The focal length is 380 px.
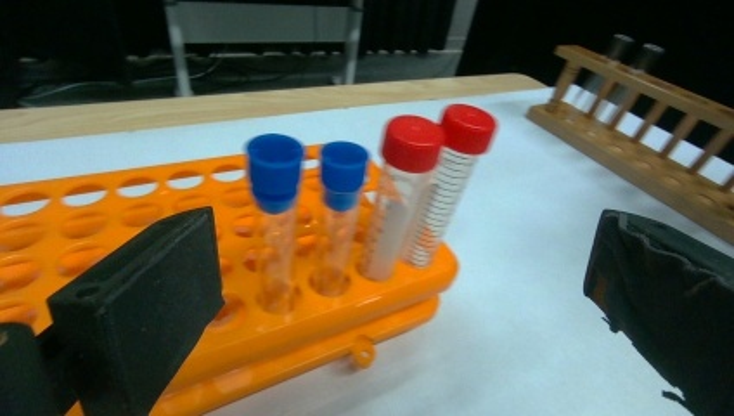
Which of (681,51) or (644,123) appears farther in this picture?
(681,51)

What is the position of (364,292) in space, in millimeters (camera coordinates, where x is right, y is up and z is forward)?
(-1, -36, 161)

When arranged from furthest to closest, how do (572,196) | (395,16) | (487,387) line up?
(395,16)
(572,196)
(487,387)

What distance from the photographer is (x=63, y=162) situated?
0.27m

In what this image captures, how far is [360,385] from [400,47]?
99.35 inches

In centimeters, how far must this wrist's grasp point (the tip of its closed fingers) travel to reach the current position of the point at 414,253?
6.4

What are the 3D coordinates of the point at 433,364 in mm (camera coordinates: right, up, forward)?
(34, -80, 193)

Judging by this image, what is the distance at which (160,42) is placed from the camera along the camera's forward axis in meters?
1.80

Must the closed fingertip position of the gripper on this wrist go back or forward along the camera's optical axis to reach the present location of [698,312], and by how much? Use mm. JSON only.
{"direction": "back", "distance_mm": 53}

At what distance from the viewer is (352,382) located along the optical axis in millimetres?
180

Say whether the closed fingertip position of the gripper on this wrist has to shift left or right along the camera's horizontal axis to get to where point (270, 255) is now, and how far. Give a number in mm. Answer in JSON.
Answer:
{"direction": "left", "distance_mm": 42}

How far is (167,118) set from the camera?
0.37 metres

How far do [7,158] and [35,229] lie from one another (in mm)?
149

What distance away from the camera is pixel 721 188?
14.10 inches

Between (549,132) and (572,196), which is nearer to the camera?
(572,196)

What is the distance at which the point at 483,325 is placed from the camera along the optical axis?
0.22 m

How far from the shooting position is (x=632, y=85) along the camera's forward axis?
35.4 cm

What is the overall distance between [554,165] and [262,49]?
1993 mm

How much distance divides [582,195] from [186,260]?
356mm

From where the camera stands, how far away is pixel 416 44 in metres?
2.47

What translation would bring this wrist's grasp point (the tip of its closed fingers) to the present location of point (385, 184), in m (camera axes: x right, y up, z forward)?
(-0.003, 0.016, 0.024)

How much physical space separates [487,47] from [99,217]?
144.6 centimetres

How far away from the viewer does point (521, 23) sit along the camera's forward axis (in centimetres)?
122.0

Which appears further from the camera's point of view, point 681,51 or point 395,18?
point 395,18

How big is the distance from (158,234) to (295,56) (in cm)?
226.3

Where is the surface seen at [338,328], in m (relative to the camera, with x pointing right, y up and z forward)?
(-0.012, -0.051, 0.161)

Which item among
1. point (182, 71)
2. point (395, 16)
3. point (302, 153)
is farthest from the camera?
point (395, 16)
